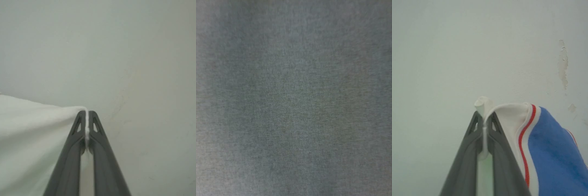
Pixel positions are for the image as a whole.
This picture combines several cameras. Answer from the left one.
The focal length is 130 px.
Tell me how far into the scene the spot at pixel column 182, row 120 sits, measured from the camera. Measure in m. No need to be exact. I'd say 0.30 m.
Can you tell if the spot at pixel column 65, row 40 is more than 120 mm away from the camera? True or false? true
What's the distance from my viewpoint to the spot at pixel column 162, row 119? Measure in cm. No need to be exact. Its depth is about 29 cm.
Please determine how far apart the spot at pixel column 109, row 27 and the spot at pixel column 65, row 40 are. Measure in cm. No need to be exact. I'd say 7 cm.
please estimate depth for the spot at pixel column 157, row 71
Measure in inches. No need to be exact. Depth: 9 in.
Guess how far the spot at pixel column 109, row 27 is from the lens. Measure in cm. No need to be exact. Roughly 19 cm from the viewpoint.
